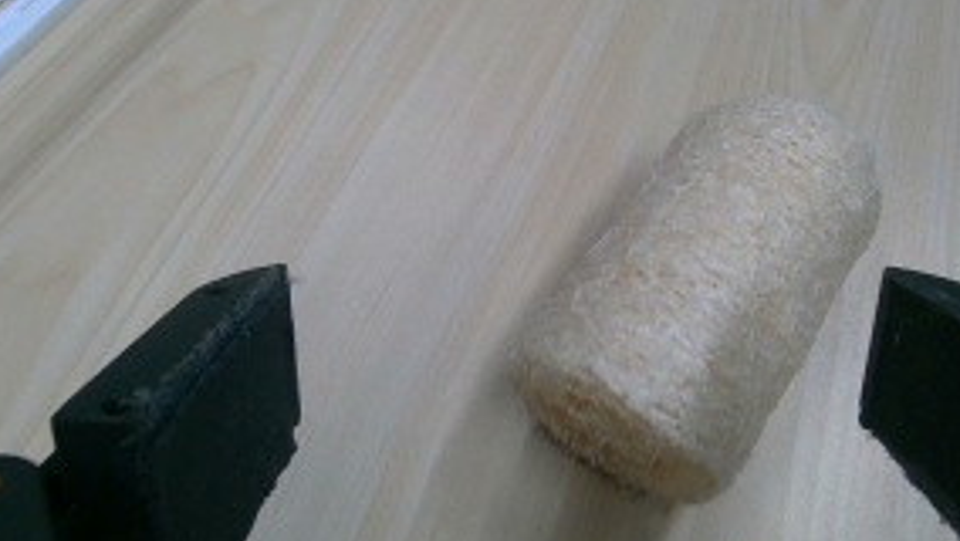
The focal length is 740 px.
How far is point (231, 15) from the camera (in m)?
0.24
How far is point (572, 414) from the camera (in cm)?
13.9
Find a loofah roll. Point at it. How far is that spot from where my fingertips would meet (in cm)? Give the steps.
Where the fingertips would meet: pixel (580, 309), depth ≈ 11.4 cm
Loofah roll: pixel (704, 295), depth ≈ 13.1 cm
Ahead = object depth - fingertip depth = 13.1 - 11.4 = 1.7 cm
Right of the fingertips ≈ 2.4 cm
Down from the fingertips ≈ -0.1 cm
Total distance = sqrt(ahead^2 + right^2 + down^2) = sqrt(1.7^2 + 2.4^2 + (-0.1)^2) = 2.9 cm
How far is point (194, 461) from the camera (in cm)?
7.0
